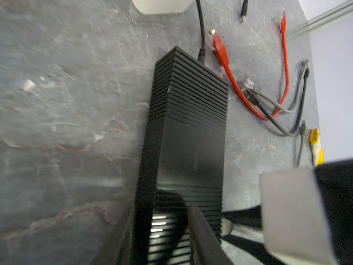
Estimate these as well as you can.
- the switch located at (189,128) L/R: right
